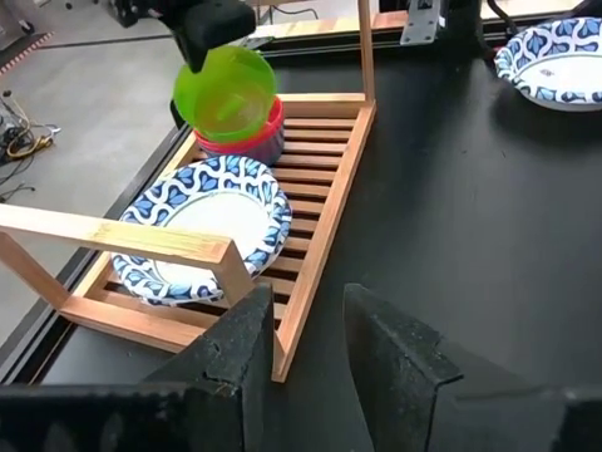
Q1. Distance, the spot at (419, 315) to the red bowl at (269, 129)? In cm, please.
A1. 27.1 cm.

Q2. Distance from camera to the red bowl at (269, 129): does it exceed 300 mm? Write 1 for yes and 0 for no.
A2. 1

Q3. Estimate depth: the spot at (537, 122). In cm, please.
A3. 49.7 cm.

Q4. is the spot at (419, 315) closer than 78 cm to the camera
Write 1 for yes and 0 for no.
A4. 1

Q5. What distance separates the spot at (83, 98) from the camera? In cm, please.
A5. 290.4 cm.

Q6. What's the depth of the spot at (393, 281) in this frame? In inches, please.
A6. 15.3 in.

